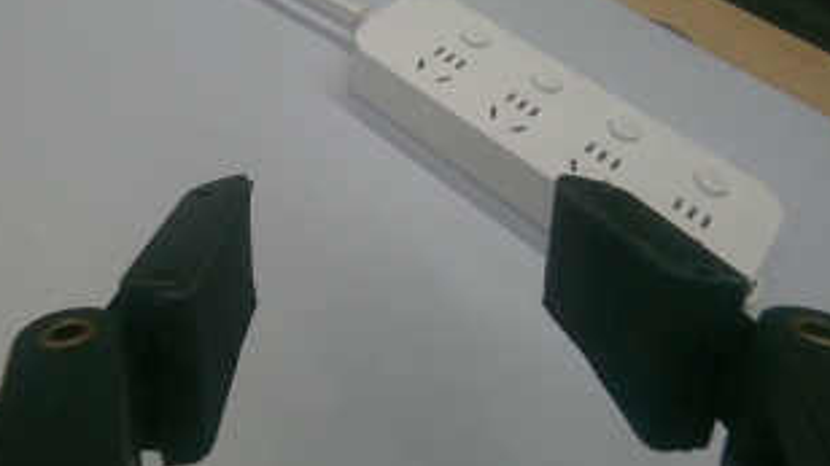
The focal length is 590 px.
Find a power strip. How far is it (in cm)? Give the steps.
Location: (510, 114)
Edges: (359, 29), (758, 269)
Size in pixels = √((758 - 359)² + (269 - 29)²) = 466 px
Actual size ≈ 19.8 cm
Distance from the camera = focal length × actual size / size in pixels = 590 × 19.8 / 466 = 25.1 cm
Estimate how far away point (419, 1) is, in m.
0.305
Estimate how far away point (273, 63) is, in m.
0.313
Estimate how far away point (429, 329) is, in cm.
23.2
